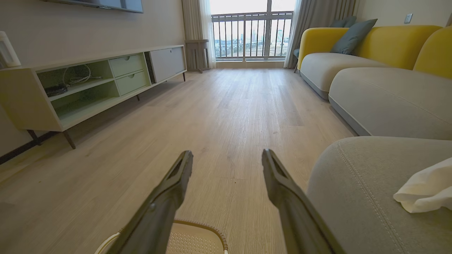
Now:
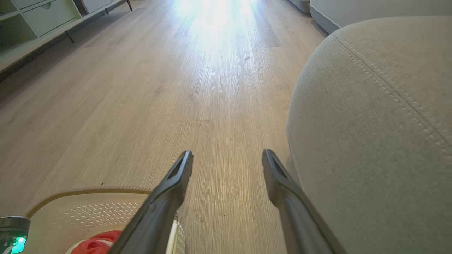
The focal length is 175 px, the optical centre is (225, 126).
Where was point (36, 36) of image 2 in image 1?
[118, 95]
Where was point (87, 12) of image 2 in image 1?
[155, 82]
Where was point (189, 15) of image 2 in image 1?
[229, 90]
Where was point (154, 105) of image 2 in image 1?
[200, 161]
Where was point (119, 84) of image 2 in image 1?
[174, 139]
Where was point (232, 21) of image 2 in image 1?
[264, 100]
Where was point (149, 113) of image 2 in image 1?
[195, 167]
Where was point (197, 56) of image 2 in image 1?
[234, 125]
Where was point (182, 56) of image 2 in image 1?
[222, 124]
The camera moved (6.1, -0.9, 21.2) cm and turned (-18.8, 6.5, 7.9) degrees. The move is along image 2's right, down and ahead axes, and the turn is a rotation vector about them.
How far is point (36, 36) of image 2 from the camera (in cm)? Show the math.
Same point in image 1: (118, 95)
Lens distortion: too large to triangulate
Depth by eye ≈ 101.9 cm
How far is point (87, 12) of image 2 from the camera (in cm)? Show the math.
Same point in image 1: (155, 82)
Lens distortion: too large to triangulate
Depth by eye ≈ 138.4 cm
